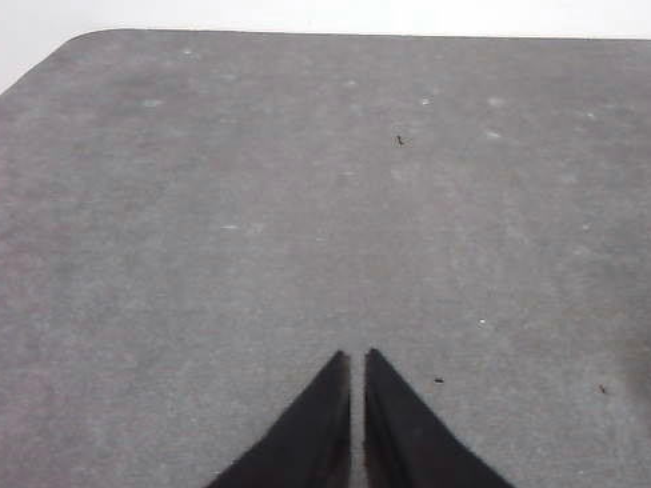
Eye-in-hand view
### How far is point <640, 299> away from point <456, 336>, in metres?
0.106 metres

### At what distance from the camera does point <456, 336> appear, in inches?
11.6 inches

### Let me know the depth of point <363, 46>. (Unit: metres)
0.662 metres

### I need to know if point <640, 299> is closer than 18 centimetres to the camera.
No

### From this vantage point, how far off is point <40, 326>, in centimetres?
30.3 centimetres

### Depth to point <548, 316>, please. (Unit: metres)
0.305 metres

